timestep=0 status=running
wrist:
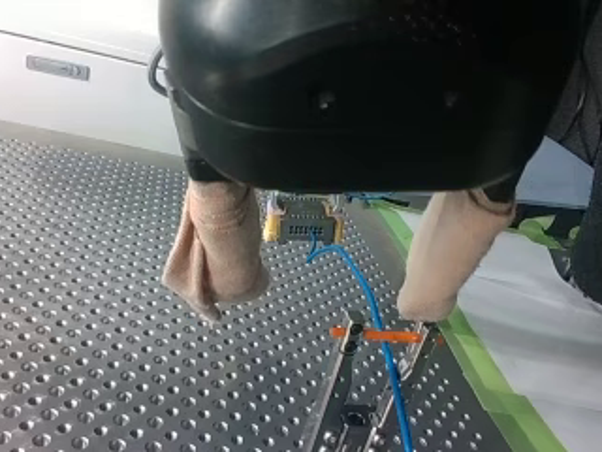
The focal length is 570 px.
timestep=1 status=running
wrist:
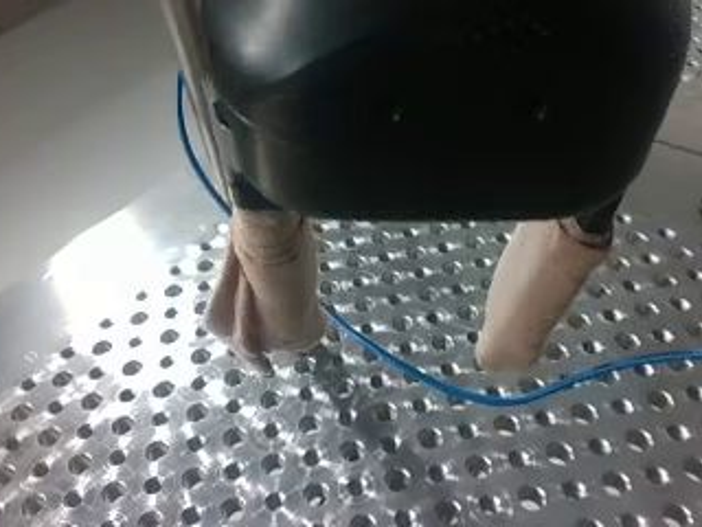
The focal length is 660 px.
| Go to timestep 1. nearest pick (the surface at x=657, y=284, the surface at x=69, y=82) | surface at x=657, y=284 |
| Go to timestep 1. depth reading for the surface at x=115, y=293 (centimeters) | 31.4 |
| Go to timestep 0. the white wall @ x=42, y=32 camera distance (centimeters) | 109.0 |
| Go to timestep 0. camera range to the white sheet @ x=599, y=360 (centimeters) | 59.9 |
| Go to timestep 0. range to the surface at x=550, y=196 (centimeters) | 96.0 |
